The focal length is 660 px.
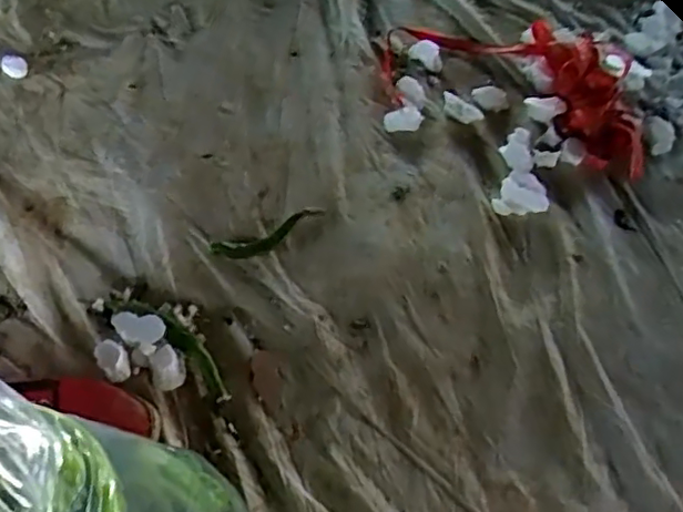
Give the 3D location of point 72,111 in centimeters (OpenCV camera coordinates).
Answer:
(-38.5, -20.7, 94.6)

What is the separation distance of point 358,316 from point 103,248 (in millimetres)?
338

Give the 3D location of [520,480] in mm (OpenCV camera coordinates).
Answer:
(187, 234, 689)

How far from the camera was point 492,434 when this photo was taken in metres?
0.710

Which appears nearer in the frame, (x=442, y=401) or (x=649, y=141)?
(x=442, y=401)

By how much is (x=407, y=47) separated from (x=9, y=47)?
24.33 inches

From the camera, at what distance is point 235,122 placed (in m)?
0.914

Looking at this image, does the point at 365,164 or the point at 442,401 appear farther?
the point at 365,164

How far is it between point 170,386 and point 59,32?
24.20 inches

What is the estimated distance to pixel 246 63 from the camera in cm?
100.0

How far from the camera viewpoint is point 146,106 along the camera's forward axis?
0.948m

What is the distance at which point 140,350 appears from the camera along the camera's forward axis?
0.755 metres

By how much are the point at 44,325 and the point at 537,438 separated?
0.582 metres

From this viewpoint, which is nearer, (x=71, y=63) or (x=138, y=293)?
(x=138, y=293)

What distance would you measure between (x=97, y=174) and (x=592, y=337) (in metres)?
0.655

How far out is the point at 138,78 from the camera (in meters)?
0.973

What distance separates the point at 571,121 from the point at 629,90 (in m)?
0.101

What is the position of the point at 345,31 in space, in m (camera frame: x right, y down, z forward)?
(0.006, -0.338, 0.996)

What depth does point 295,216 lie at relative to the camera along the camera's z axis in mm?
823

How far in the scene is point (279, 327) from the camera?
30.54 inches

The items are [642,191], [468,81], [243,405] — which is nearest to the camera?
[243,405]

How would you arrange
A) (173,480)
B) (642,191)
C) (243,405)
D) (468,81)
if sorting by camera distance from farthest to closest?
(468,81) → (642,191) → (243,405) → (173,480)

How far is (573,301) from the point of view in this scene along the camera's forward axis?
0.762m
